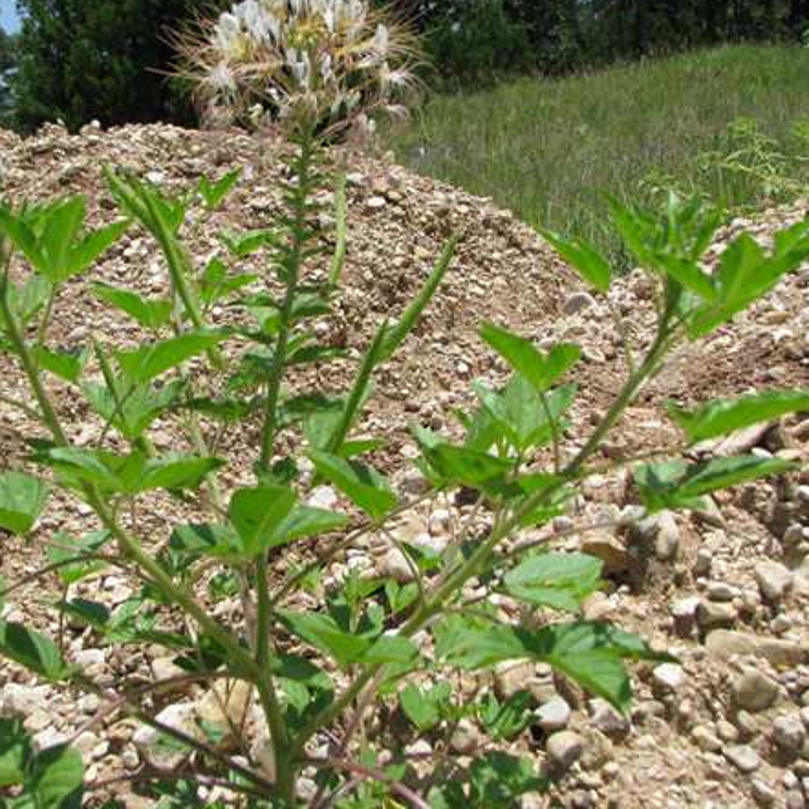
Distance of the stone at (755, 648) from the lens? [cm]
58.4 cm.
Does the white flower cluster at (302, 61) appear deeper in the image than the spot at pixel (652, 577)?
No.
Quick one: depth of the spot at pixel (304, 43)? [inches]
20.1 in.
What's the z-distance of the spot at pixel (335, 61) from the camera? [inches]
20.6 in.
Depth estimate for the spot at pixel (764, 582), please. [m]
0.617 m.
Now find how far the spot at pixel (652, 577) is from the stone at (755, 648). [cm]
7.3 cm.
